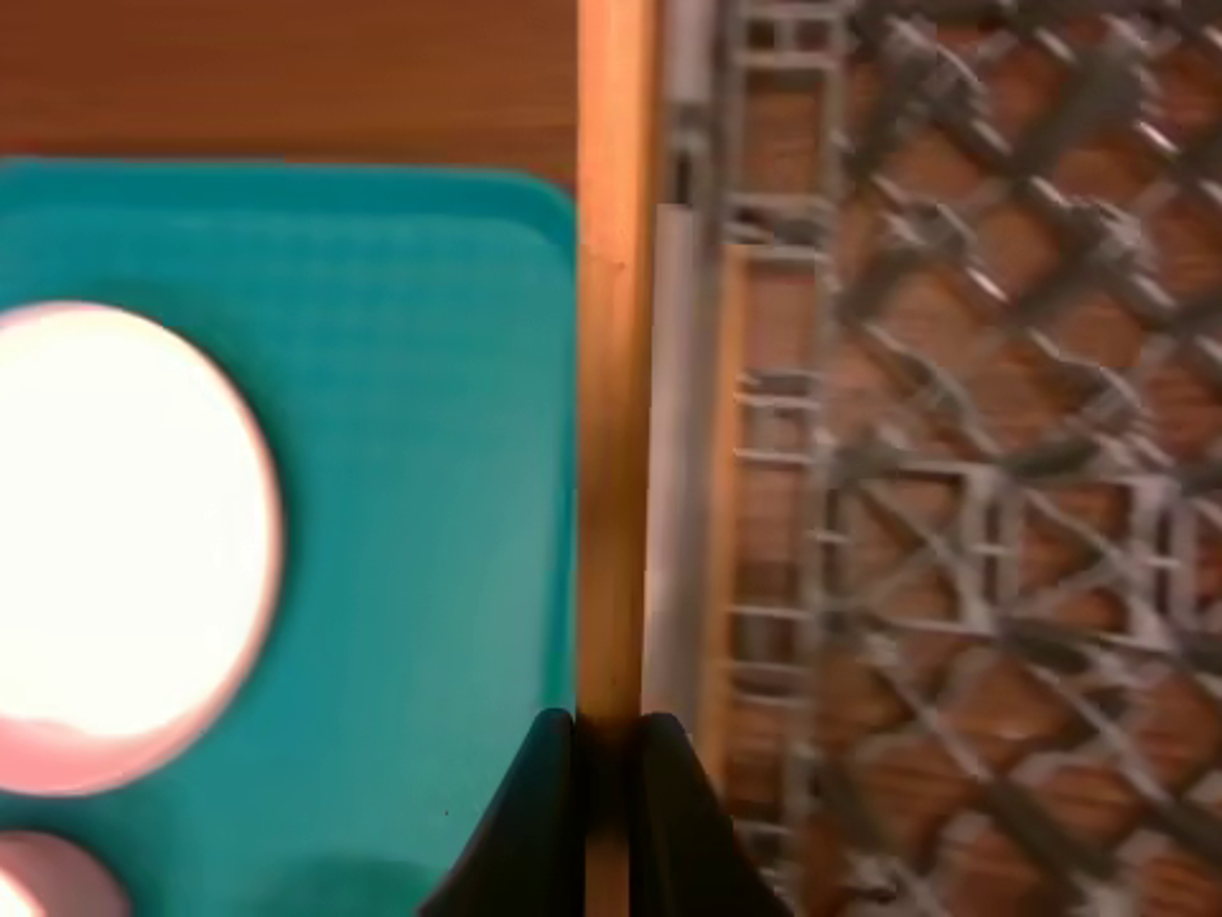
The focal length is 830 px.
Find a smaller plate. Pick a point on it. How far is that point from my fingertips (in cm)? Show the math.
Where the fingertips would meet: at (602, 758), depth ≈ 9.5 cm
Smaller plate: at (64, 520), depth ≈ 32.8 cm
Ahead = object depth - fingertip depth = 32.8 - 9.5 = 23.3 cm
Right of the fingertips ≈ -21.6 cm
Down from the fingertips ≈ -0.8 cm
Straight-line distance = √(ahead² + right² + down²) = √(23.3² + (-21.6)² + (-0.8)²) = 31.8 cm
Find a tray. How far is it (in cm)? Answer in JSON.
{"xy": [365, 284], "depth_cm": 31.9}
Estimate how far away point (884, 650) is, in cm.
27.4
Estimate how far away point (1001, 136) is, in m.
0.28
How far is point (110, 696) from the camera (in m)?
0.32
